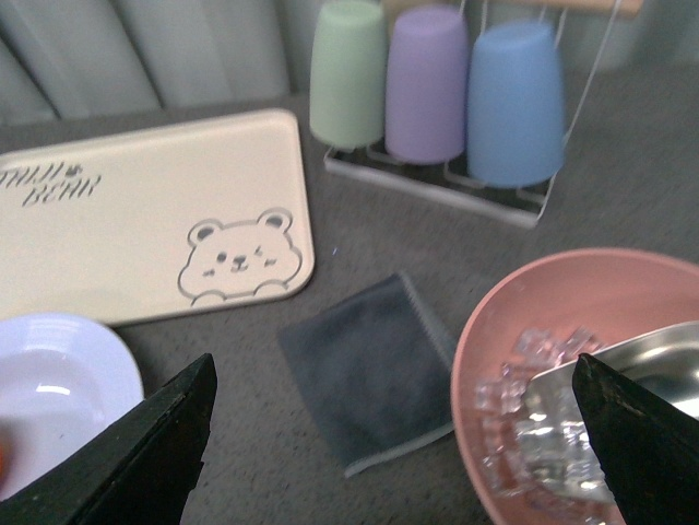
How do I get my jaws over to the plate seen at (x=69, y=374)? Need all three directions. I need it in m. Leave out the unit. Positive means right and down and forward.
(-0.231, 0.175, 0.177)
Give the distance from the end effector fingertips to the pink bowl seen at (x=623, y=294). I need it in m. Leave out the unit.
0.254
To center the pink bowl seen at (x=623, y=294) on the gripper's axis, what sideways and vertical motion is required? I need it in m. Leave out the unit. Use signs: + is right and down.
(0.172, 0.089)
